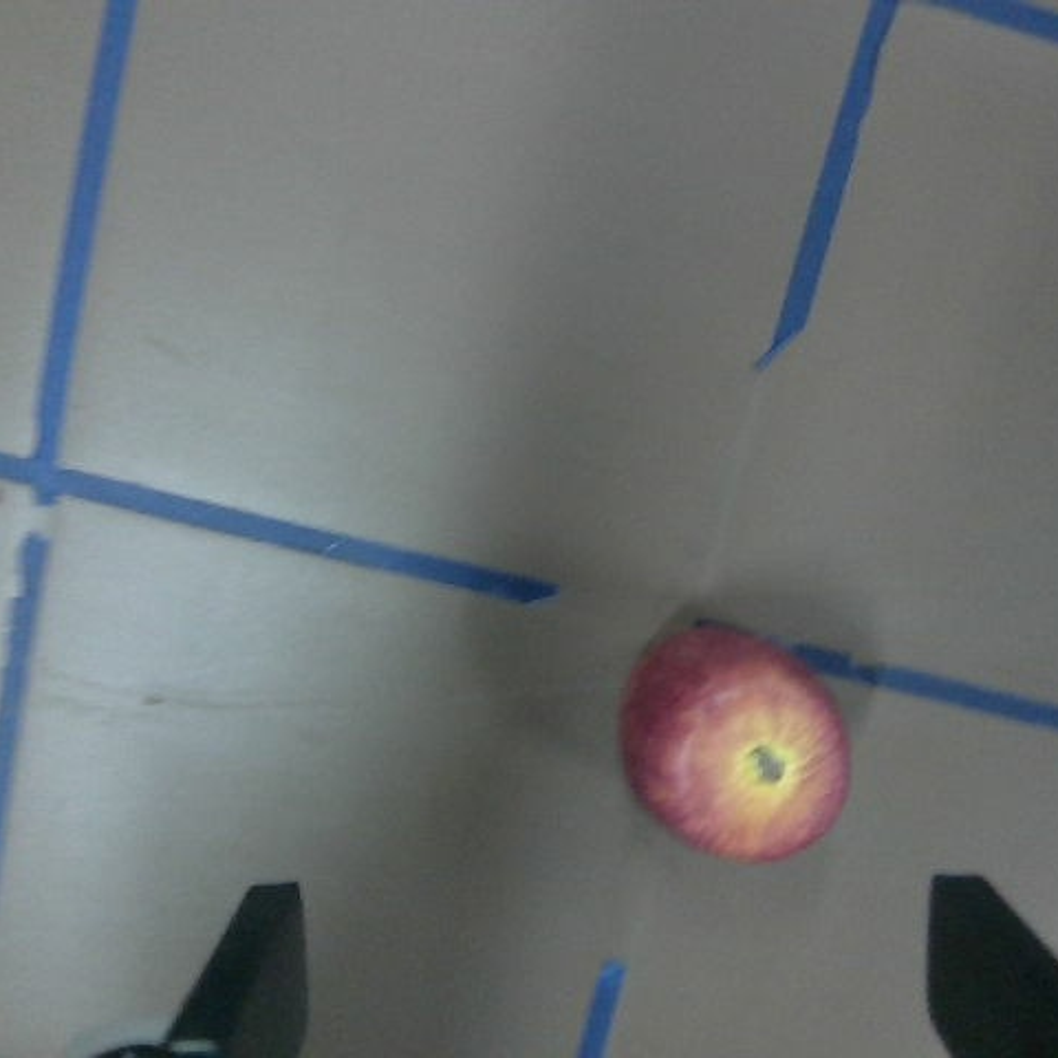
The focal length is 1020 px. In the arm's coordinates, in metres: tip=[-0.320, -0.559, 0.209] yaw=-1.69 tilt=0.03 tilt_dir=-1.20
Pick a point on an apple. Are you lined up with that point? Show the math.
Apple: pixel (732, 728)
Where the gripper would land: (552, 633)
Offset right in the image ≈ 0.053 m
Offset up in the image ≈ -0.020 m
Image right, in the arm's axes = (cos(yaw), sin(yaw)) = (cos(-1.69), sin(-1.69)) = (-0.119, -0.993)
Image up, in the arm's axes = (-sin(yaw), cos(yaw)) = (0.993, -0.119)
Move = offset right × image right + offset up × image up = 0.053 × (-0.119, -0.993) + (-0.020) × (0.993, -0.119) = (-0.026, -0.050) m
Goal = tip + move = (-0.320, -0.559) + (-0.026, -0.050) = (-0.346, -0.609) m
Distance to move = √((-0.026)² + (-0.050)²) = 0.056 m
Lined up (within 0.02 m)? 0.056 ≥ 0.02, so no
